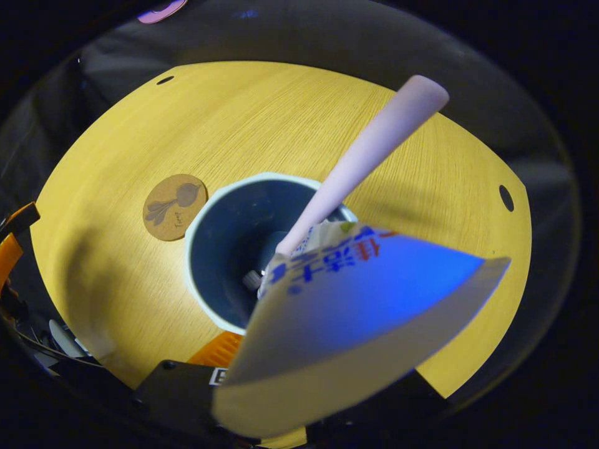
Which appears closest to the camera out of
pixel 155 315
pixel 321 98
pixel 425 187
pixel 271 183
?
pixel 271 183

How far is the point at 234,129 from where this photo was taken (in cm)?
21.6

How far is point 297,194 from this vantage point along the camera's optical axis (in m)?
0.094

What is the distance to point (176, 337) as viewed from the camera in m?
0.137

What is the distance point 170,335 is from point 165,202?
0.522 ft

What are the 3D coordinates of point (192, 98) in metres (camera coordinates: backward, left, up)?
(-0.250, 0.180, 0.258)

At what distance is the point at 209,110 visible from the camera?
0.233 m

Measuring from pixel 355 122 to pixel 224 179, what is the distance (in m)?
0.184

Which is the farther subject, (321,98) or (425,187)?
(321,98)

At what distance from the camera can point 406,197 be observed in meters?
0.189

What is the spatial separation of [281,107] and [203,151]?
12.6 centimetres

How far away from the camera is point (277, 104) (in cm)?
23.4

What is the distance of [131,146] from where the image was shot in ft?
0.705

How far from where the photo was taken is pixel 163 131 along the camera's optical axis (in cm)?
22.1

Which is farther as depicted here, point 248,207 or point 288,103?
point 288,103

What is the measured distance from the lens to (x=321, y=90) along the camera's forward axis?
0.251 m

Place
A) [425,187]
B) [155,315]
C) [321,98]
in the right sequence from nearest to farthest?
[155,315] < [425,187] < [321,98]

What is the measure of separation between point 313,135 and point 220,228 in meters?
0.177

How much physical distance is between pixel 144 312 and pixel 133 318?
0.025m

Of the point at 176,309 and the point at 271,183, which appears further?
the point at 176,309

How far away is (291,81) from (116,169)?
33.0cm

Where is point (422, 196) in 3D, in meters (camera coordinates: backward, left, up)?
(-0.191, -0.137, 0.035)

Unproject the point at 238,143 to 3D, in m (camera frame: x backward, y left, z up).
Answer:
(-0.208, 0.069, 0.108)
